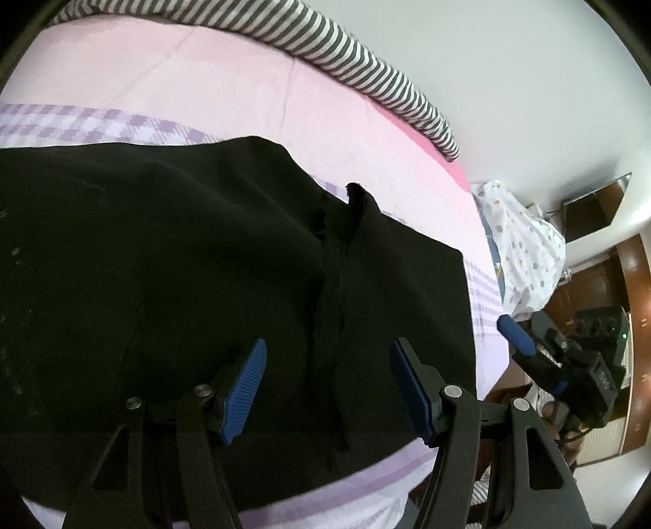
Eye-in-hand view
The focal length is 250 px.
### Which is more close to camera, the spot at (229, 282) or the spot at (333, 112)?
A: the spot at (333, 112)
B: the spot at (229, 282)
B

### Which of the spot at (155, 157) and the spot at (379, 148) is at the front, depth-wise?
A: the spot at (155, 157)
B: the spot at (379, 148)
A

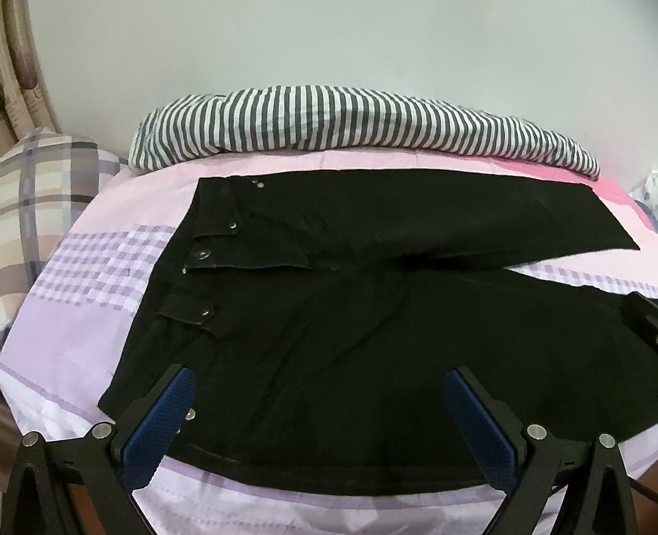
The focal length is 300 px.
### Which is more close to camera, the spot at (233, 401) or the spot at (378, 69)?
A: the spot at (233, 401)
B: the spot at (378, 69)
A

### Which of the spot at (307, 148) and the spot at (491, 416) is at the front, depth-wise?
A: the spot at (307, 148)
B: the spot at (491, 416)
B

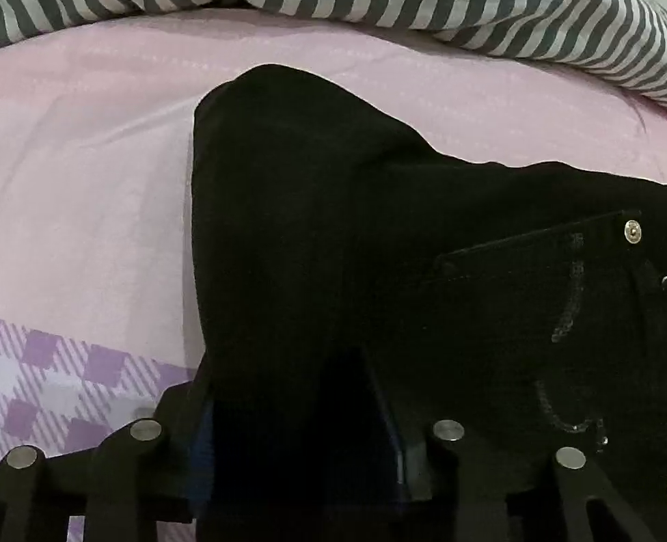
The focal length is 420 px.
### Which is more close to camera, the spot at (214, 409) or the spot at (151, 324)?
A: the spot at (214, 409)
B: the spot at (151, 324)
A

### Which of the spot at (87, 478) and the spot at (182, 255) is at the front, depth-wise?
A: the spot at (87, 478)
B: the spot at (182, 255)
A

